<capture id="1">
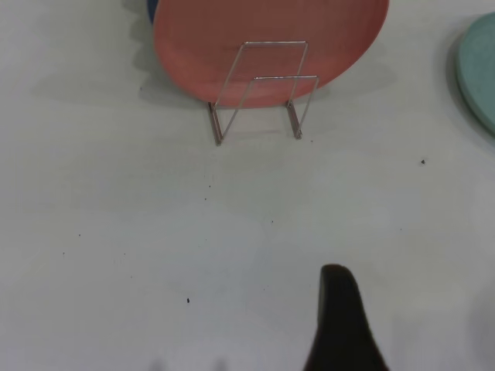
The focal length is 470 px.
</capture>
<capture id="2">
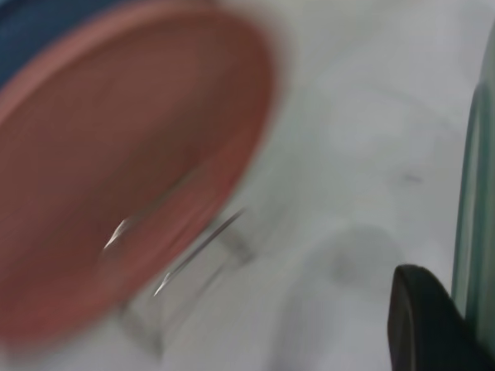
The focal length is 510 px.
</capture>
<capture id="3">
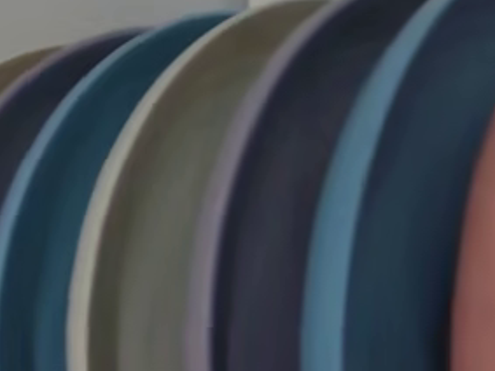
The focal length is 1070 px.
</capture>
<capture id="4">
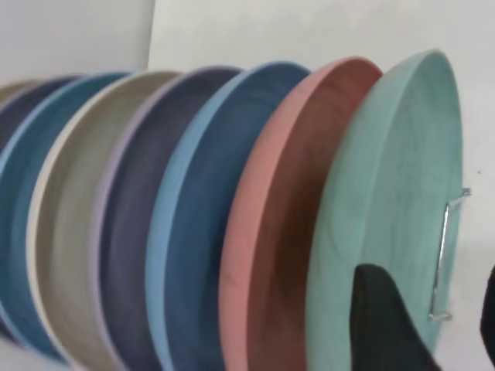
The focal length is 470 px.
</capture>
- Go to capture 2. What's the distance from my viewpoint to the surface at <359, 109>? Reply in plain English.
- Roughly 0.410 metres from the viewpoint.
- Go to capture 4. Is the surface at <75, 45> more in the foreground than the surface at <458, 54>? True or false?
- false
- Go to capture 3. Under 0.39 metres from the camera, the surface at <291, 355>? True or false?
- true
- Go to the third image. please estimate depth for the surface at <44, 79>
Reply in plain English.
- Around 0.313 metres.
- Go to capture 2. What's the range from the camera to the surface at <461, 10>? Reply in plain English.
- Depth: 0.464 metres.
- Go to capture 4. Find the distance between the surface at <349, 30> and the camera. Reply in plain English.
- Depth: 0.376 metres.
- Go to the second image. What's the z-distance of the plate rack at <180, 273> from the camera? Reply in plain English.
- Depth: 0.344 metres.
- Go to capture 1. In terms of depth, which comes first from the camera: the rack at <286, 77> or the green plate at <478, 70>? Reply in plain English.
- The rack is nearer the lens.
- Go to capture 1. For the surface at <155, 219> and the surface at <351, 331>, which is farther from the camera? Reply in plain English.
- The surface at <155, 219> is deeper.
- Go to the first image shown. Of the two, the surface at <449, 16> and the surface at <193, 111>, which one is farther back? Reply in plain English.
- The surface at <449, 16> is further away.
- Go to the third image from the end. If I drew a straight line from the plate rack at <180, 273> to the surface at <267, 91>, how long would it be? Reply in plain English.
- Around 0.136 metres.
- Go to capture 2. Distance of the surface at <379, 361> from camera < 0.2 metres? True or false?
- false
